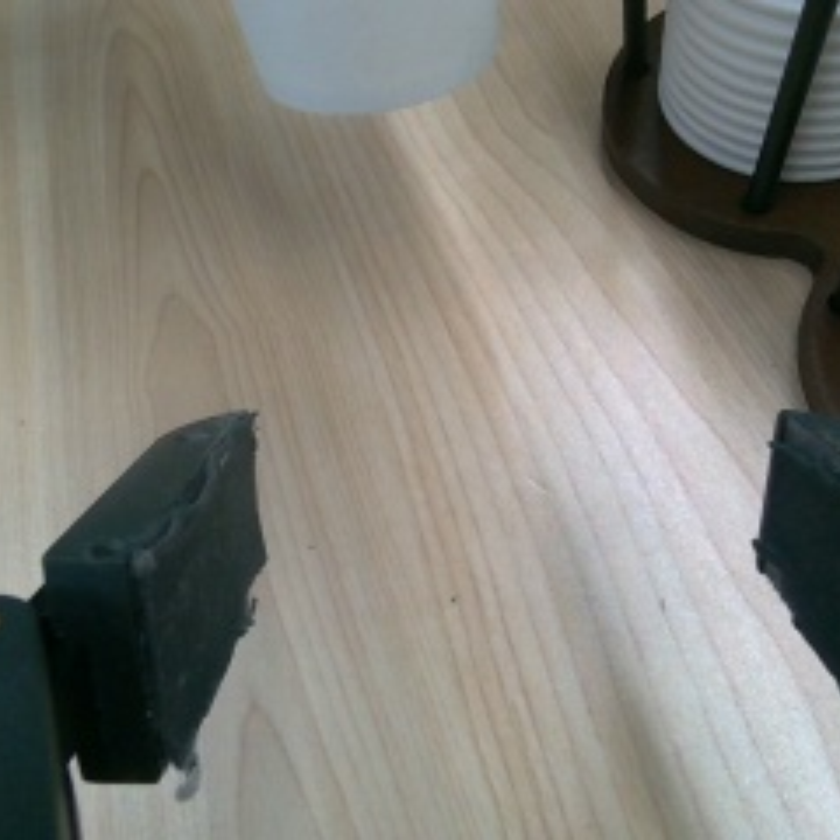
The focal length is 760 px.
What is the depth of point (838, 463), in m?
0.08
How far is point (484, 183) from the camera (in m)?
0.24
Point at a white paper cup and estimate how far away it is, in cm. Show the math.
Pixel: (355, 57)
Endpoints: (253, 56), (491, 56)
Size in the image = 491 - 253 = 238 px
Real size ≈ 5.1 cm
Depth = focal length · real size / size in the image = 760 · 5.1 / 238 = 16.3 cm
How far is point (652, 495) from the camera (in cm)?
18.2
